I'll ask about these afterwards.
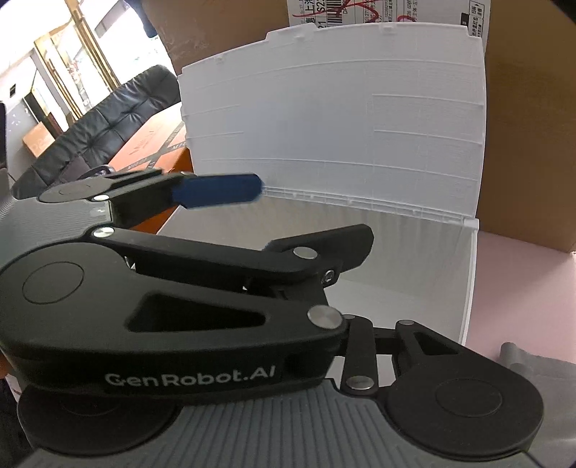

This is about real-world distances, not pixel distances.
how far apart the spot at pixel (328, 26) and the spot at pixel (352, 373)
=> approximately 0.6 feet
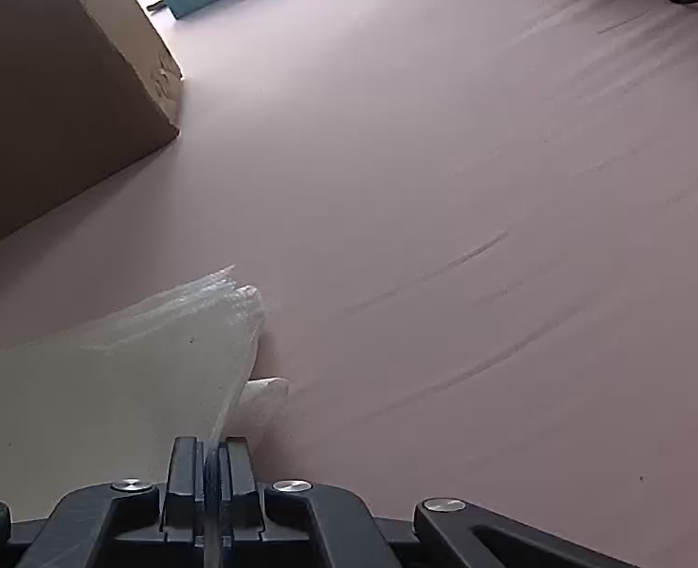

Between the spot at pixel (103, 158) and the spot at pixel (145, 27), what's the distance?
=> approximately 0.4 feet
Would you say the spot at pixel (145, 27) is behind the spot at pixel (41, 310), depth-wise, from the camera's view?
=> yes
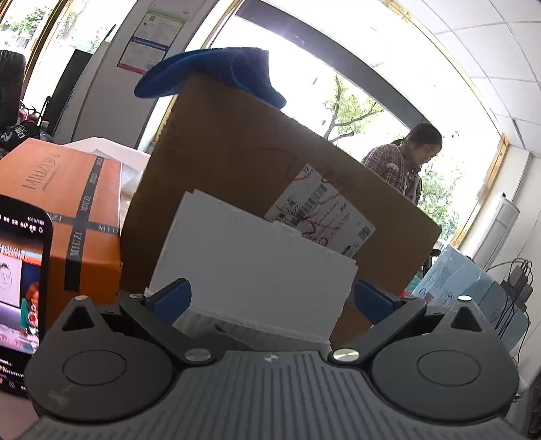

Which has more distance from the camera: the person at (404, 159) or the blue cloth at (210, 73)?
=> the person
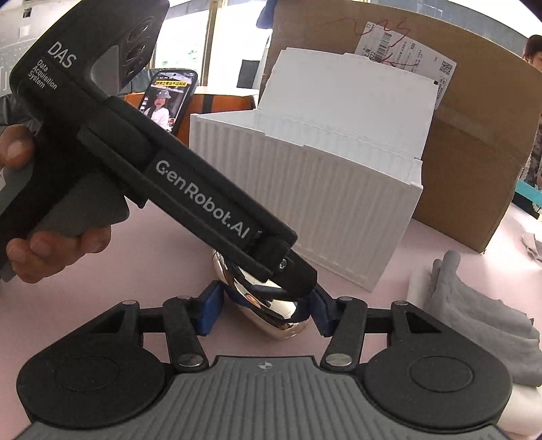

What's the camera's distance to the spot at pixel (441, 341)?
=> approximately 0.2 feet
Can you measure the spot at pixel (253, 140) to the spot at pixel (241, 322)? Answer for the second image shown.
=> approximately 0.6 feet
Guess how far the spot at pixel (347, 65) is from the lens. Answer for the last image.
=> approximately 0.6 feet
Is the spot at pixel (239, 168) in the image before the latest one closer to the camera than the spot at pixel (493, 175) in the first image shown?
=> no
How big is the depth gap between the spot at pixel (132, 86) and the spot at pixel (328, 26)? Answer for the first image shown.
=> approximately 4.2 feet
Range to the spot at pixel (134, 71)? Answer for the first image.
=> approximately 7.3 feet
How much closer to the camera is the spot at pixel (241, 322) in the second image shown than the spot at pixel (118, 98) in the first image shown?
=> 3.9 feet
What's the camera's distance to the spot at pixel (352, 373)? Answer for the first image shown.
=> approximately 0.2 feet
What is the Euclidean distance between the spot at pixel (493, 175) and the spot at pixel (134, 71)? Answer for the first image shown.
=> approximately 10.8 feet
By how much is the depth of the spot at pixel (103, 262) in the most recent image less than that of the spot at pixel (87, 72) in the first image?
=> 5.7 feet
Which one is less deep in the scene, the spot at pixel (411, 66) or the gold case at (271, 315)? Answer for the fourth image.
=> the gold case at (271, 315)
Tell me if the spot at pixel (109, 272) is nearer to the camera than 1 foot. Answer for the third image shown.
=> yes
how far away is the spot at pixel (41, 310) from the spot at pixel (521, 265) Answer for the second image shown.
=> approximately 0.7 feet
